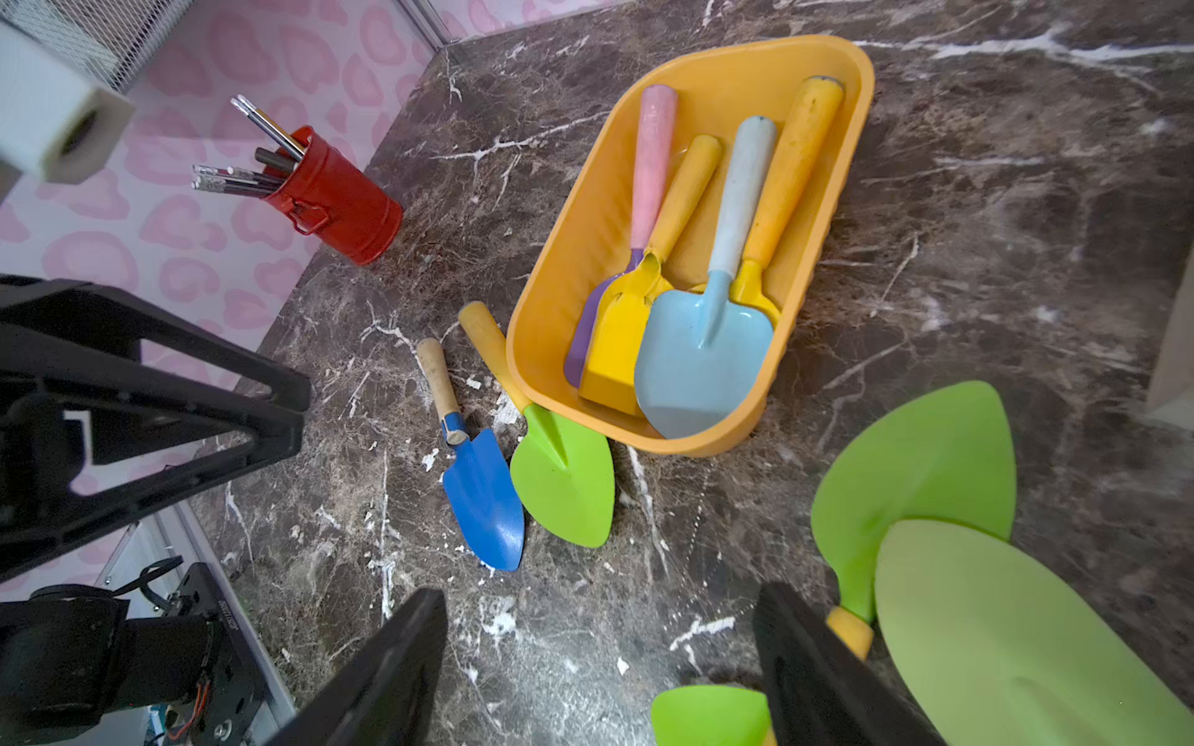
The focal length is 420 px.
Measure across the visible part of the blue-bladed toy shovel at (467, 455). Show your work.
Actual size ≈ 20.3 cm
Opposite edges: (425, 338), (509, 570)
Size in the image = √((509 - 425)² + (570 - 338)²) = 247 px
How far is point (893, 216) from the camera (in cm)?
25.0
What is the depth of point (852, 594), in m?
0.189
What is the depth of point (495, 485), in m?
0.303
